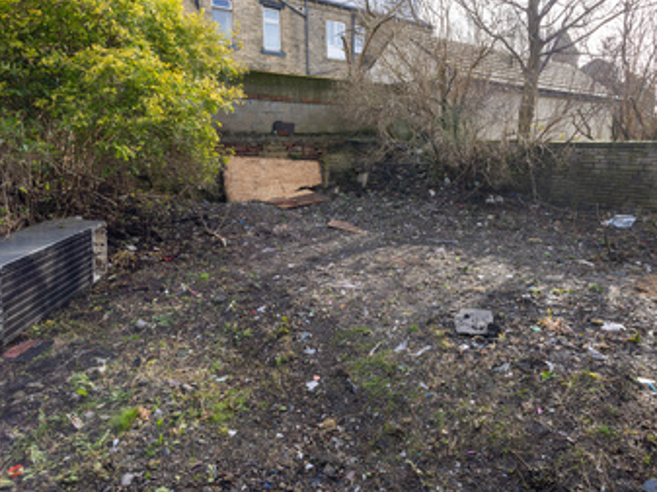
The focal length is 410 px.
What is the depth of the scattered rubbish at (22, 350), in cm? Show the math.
Edge pixels: (3, 357), (39, 339)
True size ≈ 25.5 cm
Size in pixels = √((39 − 3)² + (357 − 339)²) = 40 px
Depth = focal length × true size / size in pixels = 410 × 25.5 / 40 = 261.4 cm
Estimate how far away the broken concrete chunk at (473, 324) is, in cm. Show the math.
Edge pixels: (453, 322), (494, 322)
True size ≈ 28.9 cm
Size in pixels = 494 − 453 = 41 px
Depth = focal length × true size / size in pixels = 410 × 28.9 / 41 = 289.0 cm
